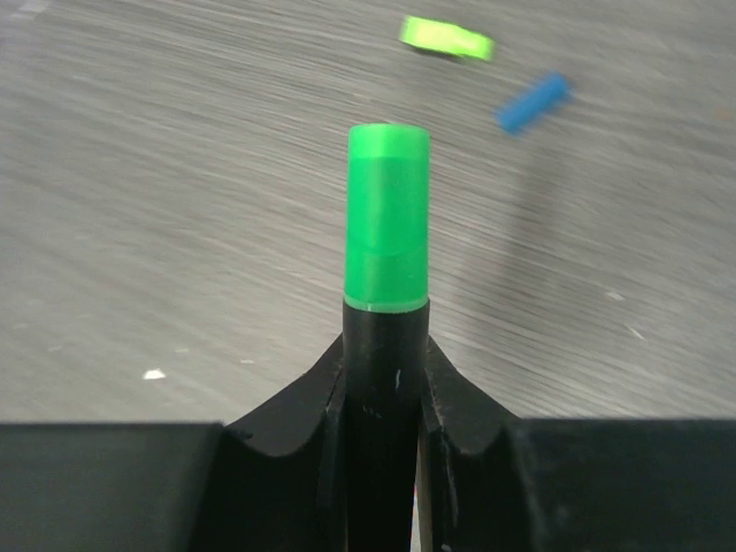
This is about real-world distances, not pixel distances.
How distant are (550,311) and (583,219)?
1.67 inches

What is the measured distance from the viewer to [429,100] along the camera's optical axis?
230mm

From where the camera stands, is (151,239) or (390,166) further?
(151,239)

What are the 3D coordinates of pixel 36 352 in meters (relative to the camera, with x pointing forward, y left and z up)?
(0.338, 0.220, -0.051)

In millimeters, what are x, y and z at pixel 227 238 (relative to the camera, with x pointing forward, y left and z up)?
(276, 77, 20)

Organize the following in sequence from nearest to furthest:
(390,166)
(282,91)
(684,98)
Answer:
(390,166)
(684,98)
(282,91)

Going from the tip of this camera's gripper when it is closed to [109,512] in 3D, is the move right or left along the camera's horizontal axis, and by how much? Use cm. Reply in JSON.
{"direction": "left", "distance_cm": 2.1}

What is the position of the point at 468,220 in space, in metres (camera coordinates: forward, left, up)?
(0.227, -0.046, 0.026)

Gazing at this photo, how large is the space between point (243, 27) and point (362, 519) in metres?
0.251

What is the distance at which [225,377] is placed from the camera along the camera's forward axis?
0.283 m

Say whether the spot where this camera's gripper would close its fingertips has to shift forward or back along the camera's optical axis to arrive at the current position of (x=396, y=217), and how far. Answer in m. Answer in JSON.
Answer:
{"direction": "back", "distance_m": 0.059}

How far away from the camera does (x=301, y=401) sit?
0.092 m

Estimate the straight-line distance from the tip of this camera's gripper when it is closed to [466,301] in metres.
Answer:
0.091

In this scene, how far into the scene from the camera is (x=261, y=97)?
26.2cm

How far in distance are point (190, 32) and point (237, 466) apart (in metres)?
0.289

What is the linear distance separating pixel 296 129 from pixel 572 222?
142mm

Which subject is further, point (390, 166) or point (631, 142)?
point (631, 142)

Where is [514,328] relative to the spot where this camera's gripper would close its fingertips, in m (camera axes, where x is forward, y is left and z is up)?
(0.073, -0.062, -0.004)

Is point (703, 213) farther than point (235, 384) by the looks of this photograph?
No

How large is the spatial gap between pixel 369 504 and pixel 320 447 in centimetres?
3.5

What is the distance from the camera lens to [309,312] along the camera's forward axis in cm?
26.0

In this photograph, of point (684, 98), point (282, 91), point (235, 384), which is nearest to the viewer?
point (684, 98)

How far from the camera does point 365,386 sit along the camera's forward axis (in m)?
0.095

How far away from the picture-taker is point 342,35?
243 millimetres

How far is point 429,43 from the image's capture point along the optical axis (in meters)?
0.217

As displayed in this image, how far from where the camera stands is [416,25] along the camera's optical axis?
0.217 meters

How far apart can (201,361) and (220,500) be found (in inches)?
10.34
